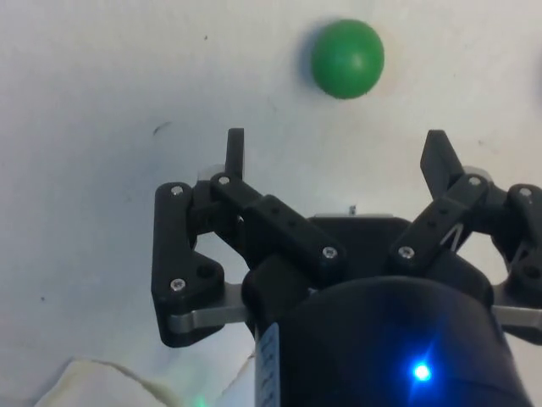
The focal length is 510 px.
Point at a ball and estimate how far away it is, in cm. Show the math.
Location: (347, 58)
Opposite edges: (320, 89), (368, 26)
Size in pixels = √((368 - 320)² + (89 - 26)²) = 79 px
Physical size ≈ 4.3 cm
Distance from the camera = focal length · physical size / size in pixels = 510 · 4.3 / 79 = 27.8 cm
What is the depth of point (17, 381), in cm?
54.7
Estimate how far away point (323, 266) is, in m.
0.133
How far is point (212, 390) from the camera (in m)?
0.560
